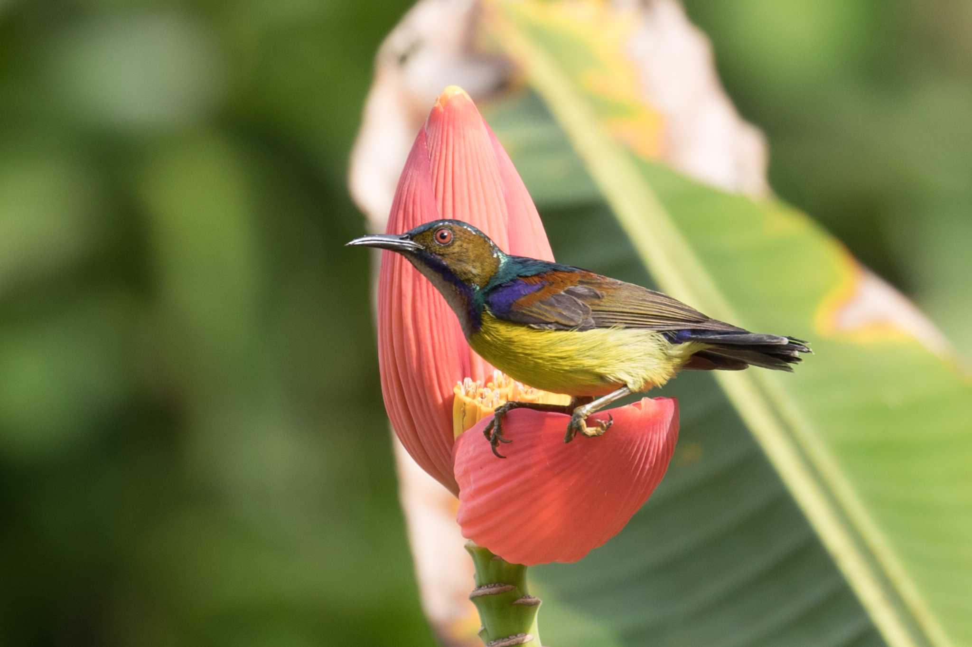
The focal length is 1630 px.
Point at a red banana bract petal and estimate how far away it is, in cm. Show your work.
Position in the image: (413, 302)
Endpoints: (413, 456), (471, 101)
Size in the image = √((471 − 413)² + (456 − 101)²) = 360 px
True size ≈ 9.7 cm
Distance from the camera = focal length × true size / size in the image = 1630 × 9.7 / 360 = 43.9 cm
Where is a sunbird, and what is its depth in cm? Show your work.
Position in the image: (573, 324)
Endpoints: (347, 243), (790, 367)
Size in the image = √((790 − 347)² + (367 − 243)²) = 460 px
True size ≈ 11.9 cm
Distance from the camera = focal length × true size / size in the image = 1630 × 11.9 / 460 = 42.2 cm
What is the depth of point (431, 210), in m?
0.440
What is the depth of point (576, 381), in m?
0.419
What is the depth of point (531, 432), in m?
0.399
